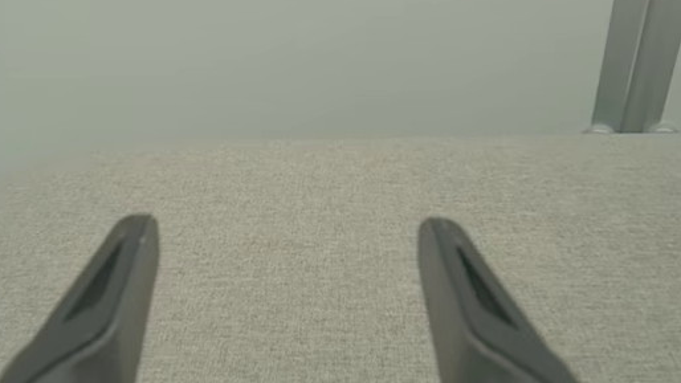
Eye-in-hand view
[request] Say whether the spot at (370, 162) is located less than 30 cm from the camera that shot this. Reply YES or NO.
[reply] NO
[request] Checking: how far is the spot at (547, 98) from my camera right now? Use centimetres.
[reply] It's roughly 75.1 cm from the lens.
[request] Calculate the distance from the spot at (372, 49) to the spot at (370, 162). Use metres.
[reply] Somewhere around 0.336 m.
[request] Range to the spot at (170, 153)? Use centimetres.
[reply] Close to 44.8 cm.
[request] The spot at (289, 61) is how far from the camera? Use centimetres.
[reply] Roughly 73.2 cm.
